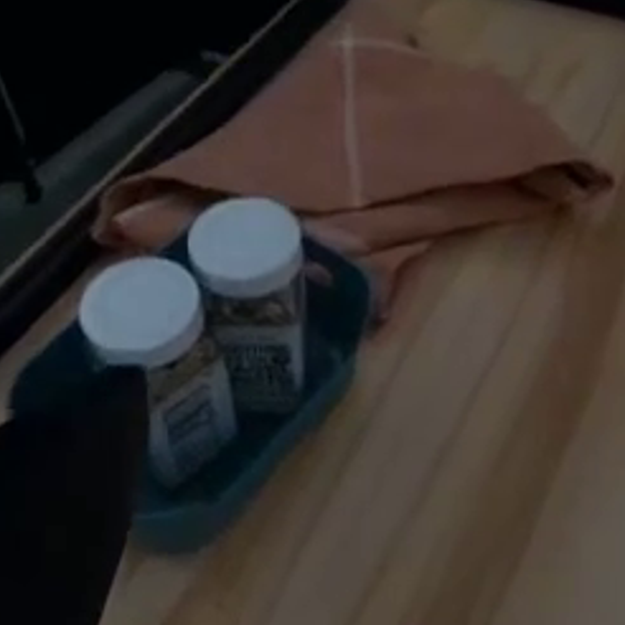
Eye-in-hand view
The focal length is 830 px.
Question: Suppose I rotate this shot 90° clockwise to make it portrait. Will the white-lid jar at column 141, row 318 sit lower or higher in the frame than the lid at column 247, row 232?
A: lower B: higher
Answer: B

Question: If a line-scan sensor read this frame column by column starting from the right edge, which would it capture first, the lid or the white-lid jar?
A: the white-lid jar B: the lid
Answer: B

